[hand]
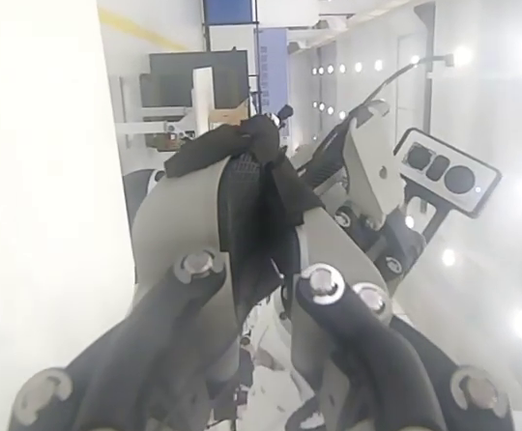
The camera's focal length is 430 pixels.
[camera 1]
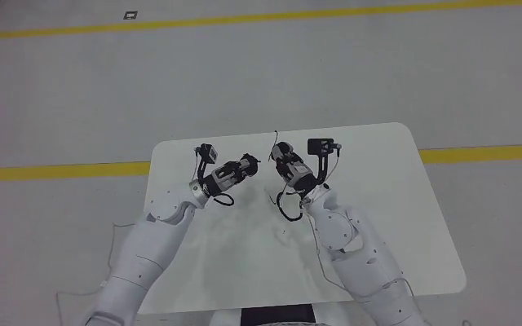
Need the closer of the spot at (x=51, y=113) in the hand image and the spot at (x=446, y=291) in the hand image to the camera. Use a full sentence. Depth-wise, of the spot at (x=51, y=113) in the hand image and the spot at (x=446, y=291) in the hand image, the nearer is the spot at (x=51, y=113) in the hand image.
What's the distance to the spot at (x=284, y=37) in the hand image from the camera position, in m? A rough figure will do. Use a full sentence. The spot at (x=284, y=37) in the hand image lies at roughly 6.4 m from the camera.
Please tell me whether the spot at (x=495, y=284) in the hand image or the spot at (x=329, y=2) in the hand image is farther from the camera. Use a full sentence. As for the spot at (x=495, y=284) in the hand image and the spot at (x=329, y=2) in the hand image, the farther away is the spot at (x=329, y=2) in the hand image.
